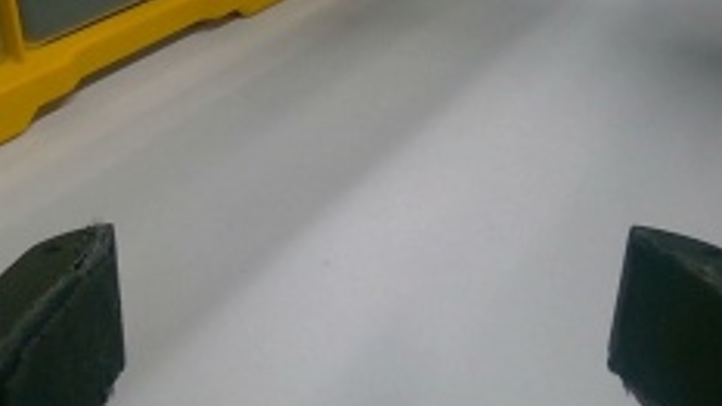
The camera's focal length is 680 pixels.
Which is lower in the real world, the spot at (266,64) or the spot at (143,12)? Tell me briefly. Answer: Of the spot at (266,64) and the spot at (143,12), the spot at (266,64) is lower.
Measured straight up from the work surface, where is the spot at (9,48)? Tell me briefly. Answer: Relative to the work surface, the height of the spot at (9,48) is 3cm.
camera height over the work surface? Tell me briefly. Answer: The lens's height over the work surface is 19cm.
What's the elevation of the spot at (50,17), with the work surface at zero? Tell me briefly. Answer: Relative to the work surface, the height of the spot at (50,17) is 3cm.
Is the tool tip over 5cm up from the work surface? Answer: yes
